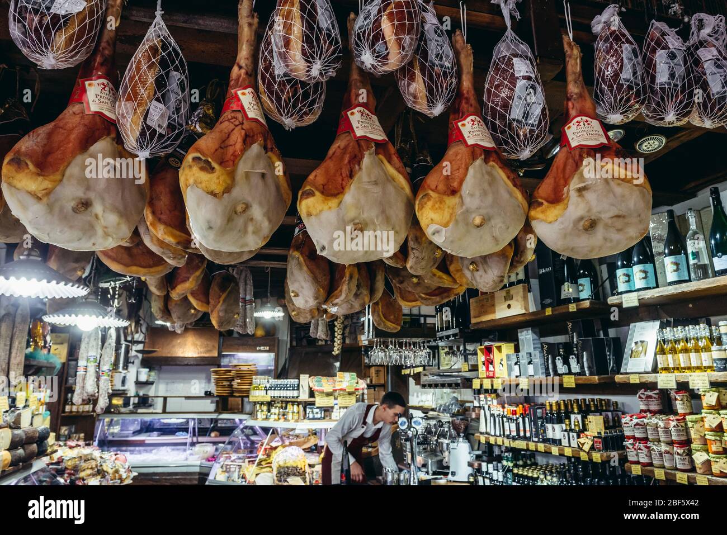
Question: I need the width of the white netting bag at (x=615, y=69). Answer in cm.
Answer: 12.6 cm.

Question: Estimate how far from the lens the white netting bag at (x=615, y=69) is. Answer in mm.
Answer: 1414 mm.

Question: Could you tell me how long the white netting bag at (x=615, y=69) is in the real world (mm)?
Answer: 309 mm.

